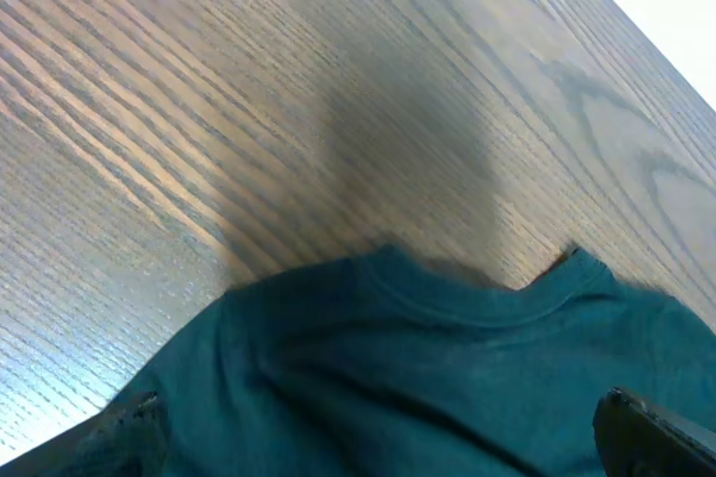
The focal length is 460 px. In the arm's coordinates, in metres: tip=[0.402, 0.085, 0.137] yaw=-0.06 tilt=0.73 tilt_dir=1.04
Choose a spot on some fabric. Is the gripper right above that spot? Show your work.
Fabric: at (369, 382)
Where the gripper would land: (271, 365)
Gap right in the image ≈ 0.053 m
Gap up in the image ≈ -0.009 m
Image right, in the arm's axes = (cos(yaw), sin(yaw)) = (cos(-0.06), sin(-0.06)) = (0.998, -0.060)
Image up, in the arm's axes = (-sin(yaw), cos(yaw)) = (0.060, 0.998)
Move = gap right × image right + gap up × image up = 0.053 × (0.998, -0.060) + (-0.009) × (0.060, 0.998) = (0.052, -0.012) m
Goal = tip + move = (0.402, 0.085) + (0.052, -0.012) = (0.454, 0.073) m
Length of the move = √(0.052² + (-0.012)²) = 0.053 m
Lined up (within 0.02 m)? 0.053 ≥ 0.02, so no
